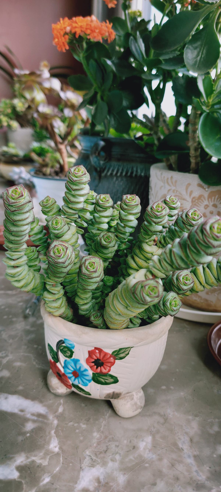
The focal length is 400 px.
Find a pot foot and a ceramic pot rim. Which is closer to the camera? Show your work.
Pot foot: at (129, 404), depth ~ 35.9 cm
Ceramic pot rim: at (109, 334), depth ~ 31.8 cm
Depths: 31.8 < 35.9
Answer: ceramic pot rim
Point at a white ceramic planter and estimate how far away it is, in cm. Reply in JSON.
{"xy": [104, 360], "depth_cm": 32.9}
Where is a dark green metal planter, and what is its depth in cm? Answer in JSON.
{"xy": [116, 166], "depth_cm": 59.6}
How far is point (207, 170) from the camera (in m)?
0.457
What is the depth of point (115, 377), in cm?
33.8
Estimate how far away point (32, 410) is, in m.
0.366
